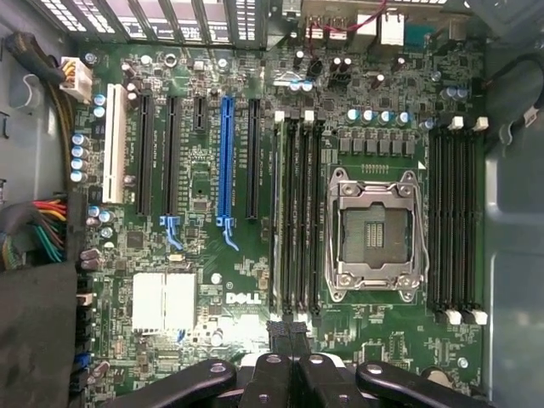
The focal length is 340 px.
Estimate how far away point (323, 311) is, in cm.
25.8
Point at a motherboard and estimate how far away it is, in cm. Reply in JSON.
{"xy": [284, 183], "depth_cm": 25.8}
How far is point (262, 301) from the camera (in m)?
0.26
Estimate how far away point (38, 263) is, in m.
0.21
